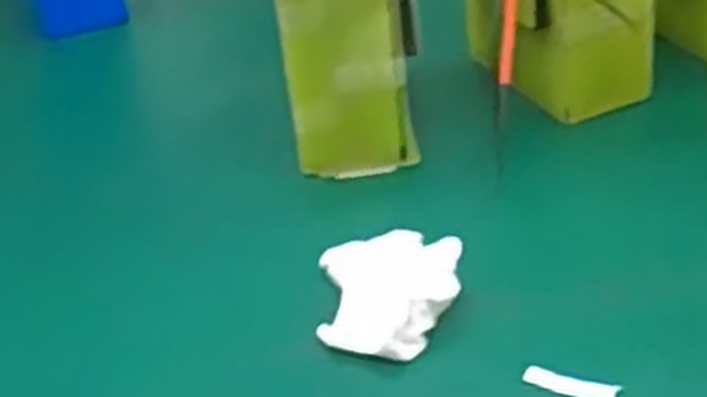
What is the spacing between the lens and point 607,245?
65.9 cm

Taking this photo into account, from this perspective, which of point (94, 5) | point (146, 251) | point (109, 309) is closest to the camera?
point (109, 309)

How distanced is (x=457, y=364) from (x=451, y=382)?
13 mm

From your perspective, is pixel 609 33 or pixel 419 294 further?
pixel 609 33

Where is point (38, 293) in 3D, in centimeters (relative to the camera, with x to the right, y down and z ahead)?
(-19.7, 5.9, 69.9)

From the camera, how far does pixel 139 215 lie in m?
0.808

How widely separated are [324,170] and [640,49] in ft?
0.746

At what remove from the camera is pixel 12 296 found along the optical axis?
694 millimetres

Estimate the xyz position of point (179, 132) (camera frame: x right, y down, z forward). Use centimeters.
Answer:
(-14.9, -5.7, 95.6)

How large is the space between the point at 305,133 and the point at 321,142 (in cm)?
1.2

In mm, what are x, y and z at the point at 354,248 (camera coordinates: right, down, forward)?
(0, 29, 643)

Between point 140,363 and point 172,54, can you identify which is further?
point 172,54

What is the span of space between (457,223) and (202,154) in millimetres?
289

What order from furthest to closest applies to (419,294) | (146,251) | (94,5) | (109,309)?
(94,5)
(146,251)
(109,309)
(419,294)

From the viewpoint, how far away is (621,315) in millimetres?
598

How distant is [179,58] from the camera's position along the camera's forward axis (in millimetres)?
1054

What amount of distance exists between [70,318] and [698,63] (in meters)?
0.481

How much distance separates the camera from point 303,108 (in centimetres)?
71.7

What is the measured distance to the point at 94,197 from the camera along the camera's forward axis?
2.771 ft

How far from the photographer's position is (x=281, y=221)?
0.759 meters

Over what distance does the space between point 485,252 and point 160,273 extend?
8.22 inches

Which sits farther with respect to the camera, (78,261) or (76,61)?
(76,61)

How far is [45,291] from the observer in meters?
0.700
